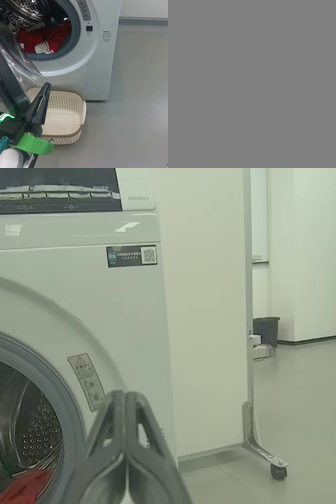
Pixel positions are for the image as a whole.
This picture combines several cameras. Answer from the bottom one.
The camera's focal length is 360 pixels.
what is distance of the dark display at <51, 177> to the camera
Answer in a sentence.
It's roughly 39 centimeters from the lens.
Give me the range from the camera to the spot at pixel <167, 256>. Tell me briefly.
Depth: 108 centimeters.
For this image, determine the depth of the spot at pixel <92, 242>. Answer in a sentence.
It's roughly 41 centimeters from the lens.
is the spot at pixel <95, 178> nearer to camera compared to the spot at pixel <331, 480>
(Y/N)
Y
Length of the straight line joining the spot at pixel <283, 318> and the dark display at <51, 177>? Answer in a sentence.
I'd say 320 centimeters.
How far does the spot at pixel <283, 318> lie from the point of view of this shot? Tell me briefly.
337 centimeters, roughly.
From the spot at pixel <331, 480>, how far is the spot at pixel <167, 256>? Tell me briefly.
87 centimeters or so.
